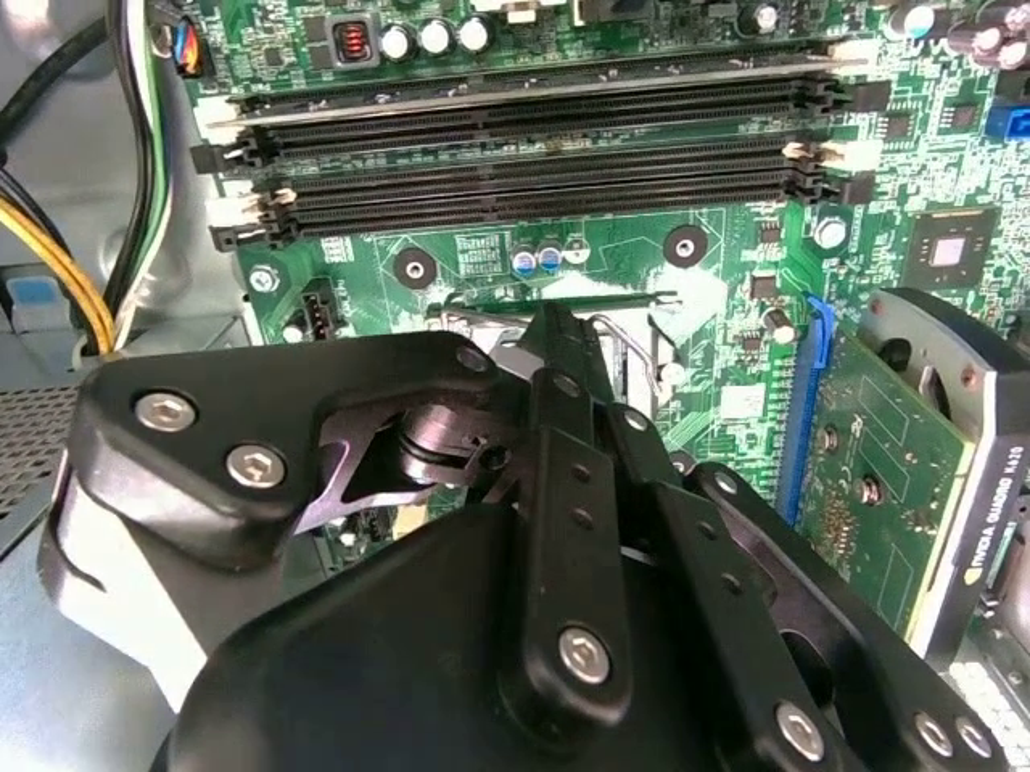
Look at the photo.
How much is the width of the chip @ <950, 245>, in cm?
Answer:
About 2.1 cm.
